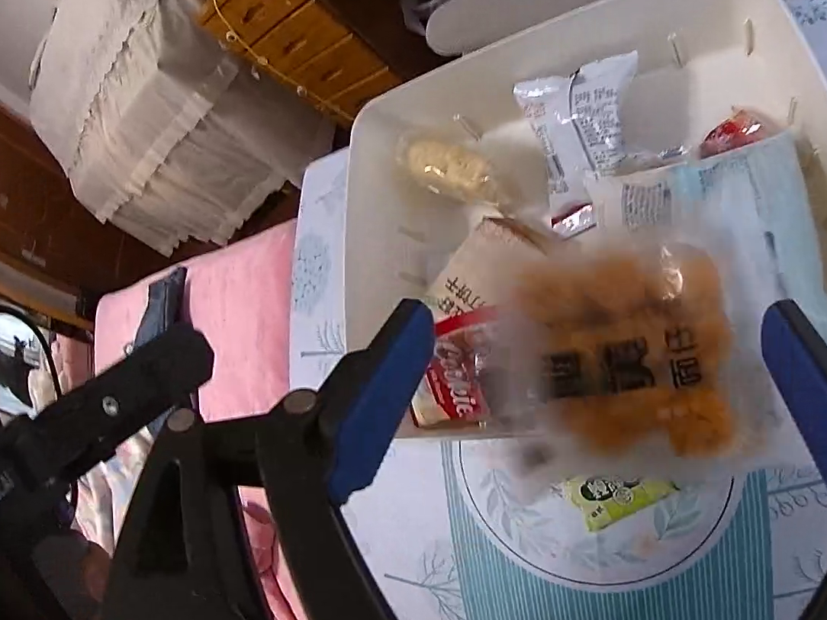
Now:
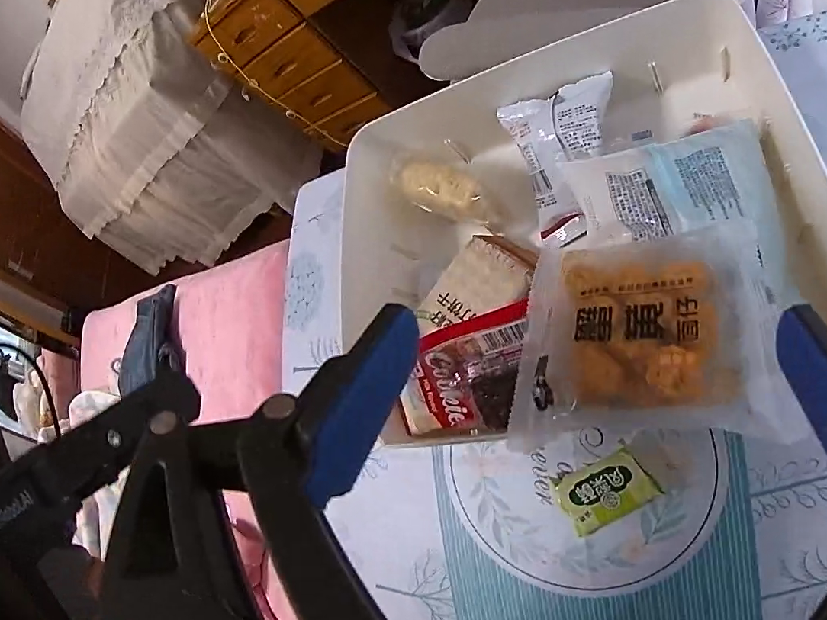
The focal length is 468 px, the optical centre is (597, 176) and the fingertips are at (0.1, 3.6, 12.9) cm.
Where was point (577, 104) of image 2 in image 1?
[596, 86]
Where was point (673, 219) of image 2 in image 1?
[690, 207]
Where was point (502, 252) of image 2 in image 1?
[513, 235]
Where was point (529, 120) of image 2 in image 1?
[545, 100]
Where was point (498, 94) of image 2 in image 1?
[510, 69]
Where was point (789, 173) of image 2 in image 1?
[818, 155]
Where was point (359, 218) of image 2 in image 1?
[365, 198]
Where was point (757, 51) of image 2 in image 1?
[784, 25]
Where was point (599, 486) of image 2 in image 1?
[612, 482]
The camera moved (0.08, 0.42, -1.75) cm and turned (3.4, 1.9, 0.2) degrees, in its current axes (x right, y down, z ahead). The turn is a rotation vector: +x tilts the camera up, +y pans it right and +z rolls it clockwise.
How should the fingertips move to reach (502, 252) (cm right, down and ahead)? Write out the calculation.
In image 1: (513, 235)
Lens distortion: too large to triangulate
Depth by eye ≈ 32.3 cm
Right of the camera ≈ -6.8 cm
Down from the camera ≈ 5.4 cm
Offset = (right, down, depth) - fingertips = (-6.8, 5.4, 32.3) - (0.1, 3.6, 12.9) = (-6.9, 1.8, 19.4) cm
Between the fingers? no
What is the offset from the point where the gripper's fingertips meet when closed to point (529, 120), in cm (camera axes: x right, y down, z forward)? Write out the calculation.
In image 1: (545, 100)
Lens distortion: small
Corrected for the turn = (545, 100) rotated by (-3.4, -1.9, -0.2) degrees = (529, 128)
Parallax in y = 128 - 120 = 8 px, too small to triangulate
Depth by eye ≈ 32.9 cm
Right of the camera = (x - centre x) * depth / focal length = (529 - 597) * 32.9 / 468 = -4.8 cm
Down from the camera = (y - centre y) * depth / focal length = (120 - 176) * 32.9 / 468 = -3.9 cm
Offset = (right, down, depth) - fingertips = (-4.8, -3.9, 32.9) - (0.1, 3.6, 12.9) = (-4.9, -7.5, 20.0) cm
Between the fingers? no
